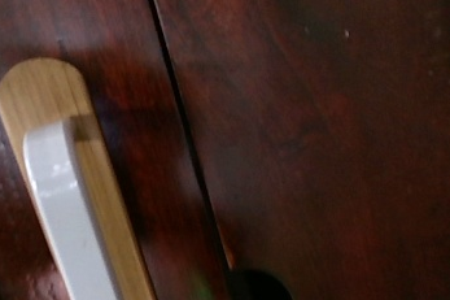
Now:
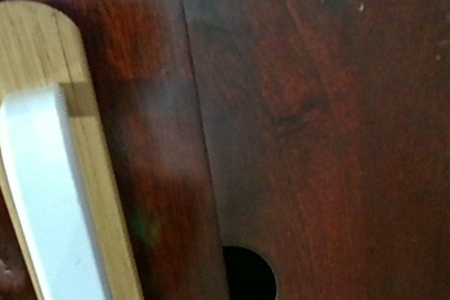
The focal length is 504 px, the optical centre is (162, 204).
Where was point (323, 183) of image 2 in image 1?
[330, 203]
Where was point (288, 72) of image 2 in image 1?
[282, 100]
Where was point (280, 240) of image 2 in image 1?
[293, 261]
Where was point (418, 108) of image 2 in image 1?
[417, 123]
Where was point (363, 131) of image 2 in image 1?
[364, 150]
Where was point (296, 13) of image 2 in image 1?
[283, 46]
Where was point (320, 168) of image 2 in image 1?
[325, 188]
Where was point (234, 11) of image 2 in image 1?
[224, 49]
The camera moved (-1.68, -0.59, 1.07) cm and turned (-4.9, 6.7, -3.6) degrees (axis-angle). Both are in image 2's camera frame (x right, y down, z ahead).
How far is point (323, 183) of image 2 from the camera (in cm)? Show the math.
In image 1: (330, 203)
Lens distortion: small
Without the rotation = (330, 203) rotated by (4.9, -6.7, 3.6) degrees = (268, 169)
Shift in x = 268 − 323 = -55 px
Pixels from centre = 268 − 162 = 106 px
Depth = (focal length × move right − pixels from centre × move ahead) ÷ shift = (504 × (-1.68) − 106 × 1.07) ÷ (-55) = (-846.72 − 113.42) ÷ (-55) = -960.14 ÷ (-55) = 17.5 cm
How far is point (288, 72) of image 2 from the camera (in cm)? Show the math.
In image 1: (282, 100)
Lens distortion: small
Without the rotation = (282, 100) rotated by (4.9, -6.7, 3.6) degrees = (231, 63)
Shift in x = 231 − 288 = -57 px
Pixels from centre = 231 − 162 = 69 px
Depth = (focal length × move right − pixels from centre × move ahead) ÷ shift = (504 × (-1.68) − 69 × 1.07) ÷ (-57) = (-846.72 − 73.83) ÷ (-57) = -920.55 ÷ (-57) = 16.1 cm
